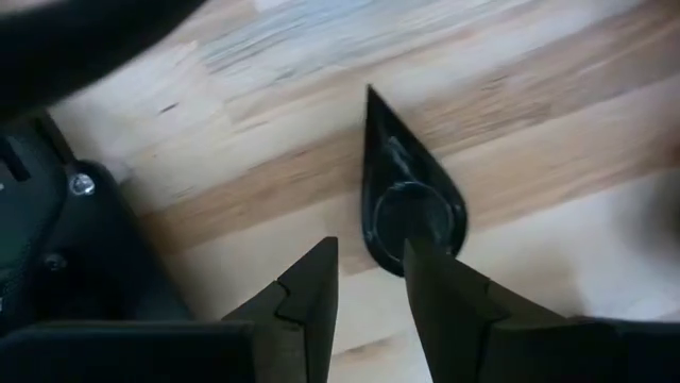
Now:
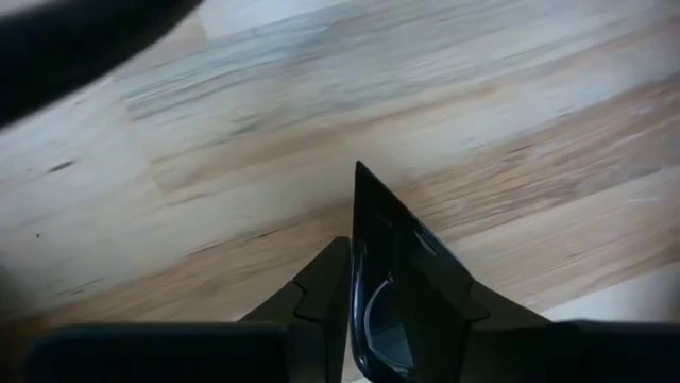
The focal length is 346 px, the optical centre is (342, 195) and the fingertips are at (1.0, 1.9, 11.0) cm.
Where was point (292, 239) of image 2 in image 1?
[322, 156]
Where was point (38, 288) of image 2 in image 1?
[159, 192]
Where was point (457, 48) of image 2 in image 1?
[439, 2]
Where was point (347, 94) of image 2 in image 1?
[356, 44]
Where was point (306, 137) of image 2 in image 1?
[328, 79]
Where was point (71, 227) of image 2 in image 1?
[175, 149]
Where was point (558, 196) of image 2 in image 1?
[534, 117]
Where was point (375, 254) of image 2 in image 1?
[379, 172]
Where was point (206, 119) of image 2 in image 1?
[258, 70]
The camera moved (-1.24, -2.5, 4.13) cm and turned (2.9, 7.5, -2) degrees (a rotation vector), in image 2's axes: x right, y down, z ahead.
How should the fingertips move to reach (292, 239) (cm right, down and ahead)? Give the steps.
Match in image 1: (322, 156)
Lens distortion: small
Corrected for the turn = (322, 156) rotated by (-2.9, -7.5, 2) degrees = (277, 172)
Parallax in y = 172 - 239 = -67 px
Pixels from centre = 172 - 195 = -23 px
Depth = (focal length * move down - pixels from centre * move ahead) / parallax = (346 * (-2.5) - (-23) * 4.13) / (-67) = (-865 - (-94.99)) / (-67) = -770.01 / (-67) = 11.5 cm
Right of the camera = (x - centre x) * depth / focal length = (292 - 342) * 11.5 / 346 = -1.7 cm
Down from the camera = (y - centre y) * depth / focal length = (239 - 195) * 11.5 / 346 = 1.5 cm
From the fingertips = (right, down, depth) - fingertips = (-1.7, 1.5, 11.5) - (1.0, 1.9, 11.0) = (-2.7, -0.4, 0.5) cm
Between the fingers? maybe
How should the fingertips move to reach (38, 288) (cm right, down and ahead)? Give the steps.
Match in image 1: (159, 192)
Lens distortion: small
Corrected for the turn = (159, 192) rotated by (-2.9, -7.5, 2) degrees = (96, 202)
Parallax in y = 202 - 288 = -86 px
Pixels from centre = 202 - 195 = 7 px
Depth = (focal length * move down - pixels from centre * move ahead) / parallax = (346 * (-2.5) - 7 * 4.13) / (-86) = (-865 - 28.91) / (-86) = -893.91 / (-86) = 10.4 cm
Right of the camera ~ -9.3 cm
Down from the camera ~ 2.9 cm
From the fingertips = (right, down, depth) - fingertips = (-9.3, 2.9, 10.4) - (1.0, 1.9, 11.0) = (-10.3, 1.0, -0.6) cm
Between the fingers? no
